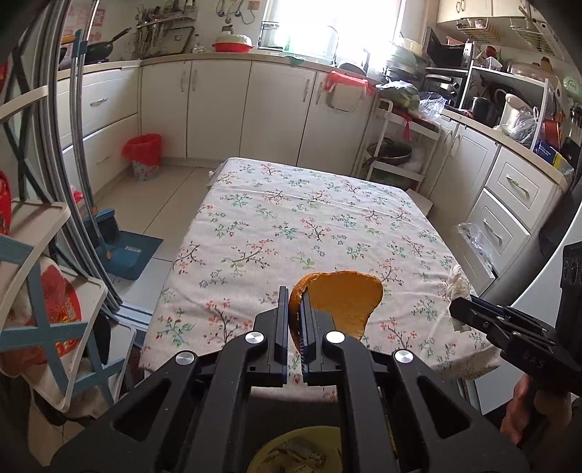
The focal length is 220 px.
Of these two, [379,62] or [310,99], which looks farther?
[379,62]

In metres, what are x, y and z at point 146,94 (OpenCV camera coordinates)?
(-0.917, -0.911, 1.002)

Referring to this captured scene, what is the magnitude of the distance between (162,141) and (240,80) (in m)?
0.664

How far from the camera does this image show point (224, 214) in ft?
1.139

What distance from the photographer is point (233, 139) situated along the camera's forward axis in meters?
1.273

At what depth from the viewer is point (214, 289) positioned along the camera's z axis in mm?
236

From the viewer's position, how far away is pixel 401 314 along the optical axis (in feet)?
0.833

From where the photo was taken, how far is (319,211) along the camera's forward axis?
0.411 meters

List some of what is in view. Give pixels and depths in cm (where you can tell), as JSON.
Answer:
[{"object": "floral-cloth table", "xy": [291, 218], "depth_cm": 37.6}, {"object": "blue-and-white rack", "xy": [41, 316]}, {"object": "red bag", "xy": [144, 155], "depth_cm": 105.9}, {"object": "tissue", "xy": [459, 284], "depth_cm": 15.1}]

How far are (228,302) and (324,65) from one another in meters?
1.297

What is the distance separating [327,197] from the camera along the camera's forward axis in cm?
46.0

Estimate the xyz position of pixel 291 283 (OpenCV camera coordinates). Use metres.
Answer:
(0.002, 0.057, 0.269)

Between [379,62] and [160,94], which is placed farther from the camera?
[379,62]

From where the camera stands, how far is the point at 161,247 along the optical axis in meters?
0.810

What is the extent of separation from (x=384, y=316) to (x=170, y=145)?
153.6 cm

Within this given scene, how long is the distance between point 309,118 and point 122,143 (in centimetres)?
116.6

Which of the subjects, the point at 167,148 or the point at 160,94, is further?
the point at 167,148

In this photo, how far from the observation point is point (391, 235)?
15.53 inches
